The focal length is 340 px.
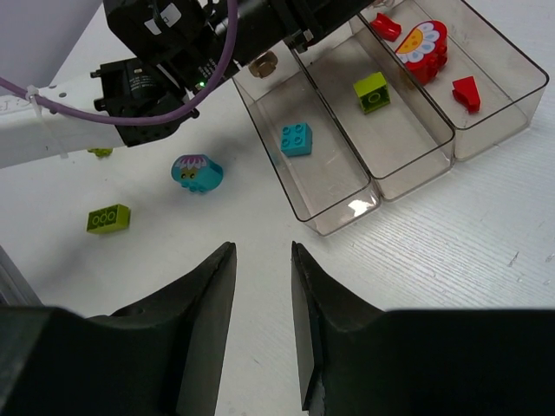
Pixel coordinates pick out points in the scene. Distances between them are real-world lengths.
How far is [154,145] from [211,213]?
0.176 m

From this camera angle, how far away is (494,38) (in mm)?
308

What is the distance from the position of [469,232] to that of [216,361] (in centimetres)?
28.5

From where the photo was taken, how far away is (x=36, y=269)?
0.568 meters

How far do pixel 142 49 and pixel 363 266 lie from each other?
0.942 feet

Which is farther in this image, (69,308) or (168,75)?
(69,308)

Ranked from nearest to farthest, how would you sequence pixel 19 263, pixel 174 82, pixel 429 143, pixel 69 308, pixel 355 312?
pixel 355 312 → pixel 174 82 → pixel 429 143 → pixel 69 308 → pixel 19 263

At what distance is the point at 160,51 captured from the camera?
0.298m

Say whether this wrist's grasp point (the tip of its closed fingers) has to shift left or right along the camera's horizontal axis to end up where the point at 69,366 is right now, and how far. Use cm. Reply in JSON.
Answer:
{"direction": "left", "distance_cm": 1.7}

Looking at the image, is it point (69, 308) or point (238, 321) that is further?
point (69, 308)

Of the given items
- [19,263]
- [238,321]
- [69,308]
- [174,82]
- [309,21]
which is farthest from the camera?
[19,263]

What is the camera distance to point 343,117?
40.3 centimetres

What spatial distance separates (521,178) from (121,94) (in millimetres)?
380

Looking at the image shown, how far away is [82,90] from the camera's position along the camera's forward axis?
324mm

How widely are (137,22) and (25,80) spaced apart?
668 millimetres

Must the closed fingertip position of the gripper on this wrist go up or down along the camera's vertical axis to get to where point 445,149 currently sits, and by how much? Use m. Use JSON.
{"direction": "up", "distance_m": 0.072}

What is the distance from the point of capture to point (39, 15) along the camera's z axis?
2.358ft

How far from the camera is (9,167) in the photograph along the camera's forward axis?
71.4 cm

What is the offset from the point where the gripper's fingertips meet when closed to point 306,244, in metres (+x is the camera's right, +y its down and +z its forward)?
(0.038, 0.018, 0.226)

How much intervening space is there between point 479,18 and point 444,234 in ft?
0.663

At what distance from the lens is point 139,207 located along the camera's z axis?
0.506 m

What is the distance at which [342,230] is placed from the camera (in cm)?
36.4

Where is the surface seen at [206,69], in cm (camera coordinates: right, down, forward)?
(-6.8, -13.7, 32.3)

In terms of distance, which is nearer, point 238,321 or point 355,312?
point 355,312

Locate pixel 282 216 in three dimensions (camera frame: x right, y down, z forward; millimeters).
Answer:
(5, 4, 399)

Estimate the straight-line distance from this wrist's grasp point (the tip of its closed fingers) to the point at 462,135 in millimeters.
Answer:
229

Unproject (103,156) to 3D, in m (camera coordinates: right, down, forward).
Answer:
(-0.300, -0.098, 0.582)
